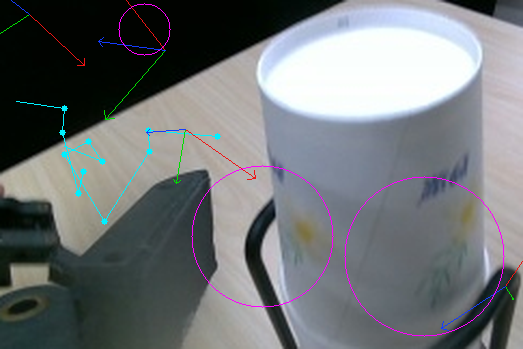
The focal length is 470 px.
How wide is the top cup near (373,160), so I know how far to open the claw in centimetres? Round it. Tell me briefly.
Somewhere near 5 centimetres.
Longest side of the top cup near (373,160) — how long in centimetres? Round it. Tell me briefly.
Approximately 10 centimetres.
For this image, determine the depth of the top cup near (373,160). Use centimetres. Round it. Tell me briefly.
It's 10 centimetres away.
